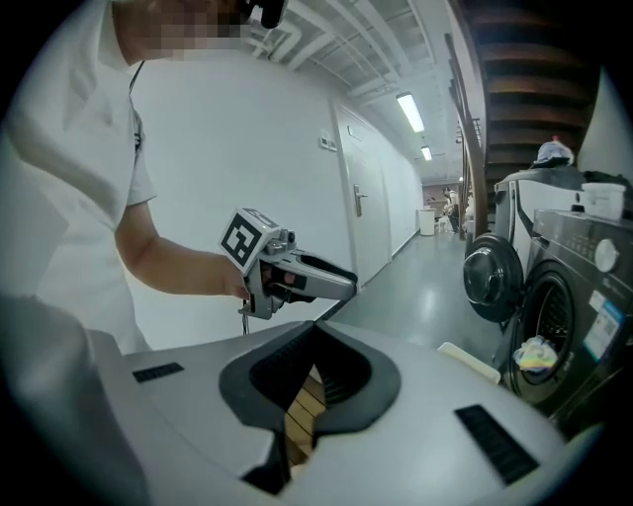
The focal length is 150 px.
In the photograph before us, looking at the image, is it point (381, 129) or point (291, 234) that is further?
point (381, 129)

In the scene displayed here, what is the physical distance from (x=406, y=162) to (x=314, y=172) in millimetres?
3637

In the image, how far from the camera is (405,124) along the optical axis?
2313 mm

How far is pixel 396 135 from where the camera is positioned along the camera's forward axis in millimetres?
2723

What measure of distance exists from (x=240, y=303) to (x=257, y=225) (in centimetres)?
73.9

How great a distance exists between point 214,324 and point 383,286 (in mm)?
1669

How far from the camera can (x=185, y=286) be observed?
0.681 ft

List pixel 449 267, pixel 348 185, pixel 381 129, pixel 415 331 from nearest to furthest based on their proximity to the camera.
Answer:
pixel 415 331 < pixel 348 185 < pixel 449 267 < pixel 381 129

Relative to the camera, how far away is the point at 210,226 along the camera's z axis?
625 millimetres

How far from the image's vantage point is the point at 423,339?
819 mm

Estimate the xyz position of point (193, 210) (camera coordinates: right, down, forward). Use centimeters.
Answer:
(-57.1, -18.6, 56.3)

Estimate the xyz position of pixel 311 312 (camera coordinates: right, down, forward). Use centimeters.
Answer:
(-4.5, 49.3, 112.0)

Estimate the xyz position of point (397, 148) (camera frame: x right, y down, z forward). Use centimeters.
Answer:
(177.8, -225.2, 269.8)

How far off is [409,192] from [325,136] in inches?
129.73

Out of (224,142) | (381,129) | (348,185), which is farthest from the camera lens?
(381,129)

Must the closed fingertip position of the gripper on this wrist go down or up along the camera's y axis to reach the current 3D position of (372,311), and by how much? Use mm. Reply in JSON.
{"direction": "down", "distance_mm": 510}

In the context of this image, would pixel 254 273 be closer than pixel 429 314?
Yes

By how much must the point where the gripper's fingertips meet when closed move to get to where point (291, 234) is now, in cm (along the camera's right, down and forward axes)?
(-3.3, -7.8, 12.6)

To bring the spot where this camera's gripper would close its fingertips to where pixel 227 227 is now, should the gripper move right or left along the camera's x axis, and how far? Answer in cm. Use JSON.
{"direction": "left", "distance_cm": 11.2}

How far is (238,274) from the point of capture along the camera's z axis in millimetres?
210

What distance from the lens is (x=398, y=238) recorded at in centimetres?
261.7

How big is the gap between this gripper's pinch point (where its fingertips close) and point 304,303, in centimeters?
102.4

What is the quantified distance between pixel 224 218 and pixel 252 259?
65.4 cm

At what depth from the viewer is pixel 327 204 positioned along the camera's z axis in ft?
3.943

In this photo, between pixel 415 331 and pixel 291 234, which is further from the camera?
pixel 415 331

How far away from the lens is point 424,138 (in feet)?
9.113

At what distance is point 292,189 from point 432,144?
468.6 cm
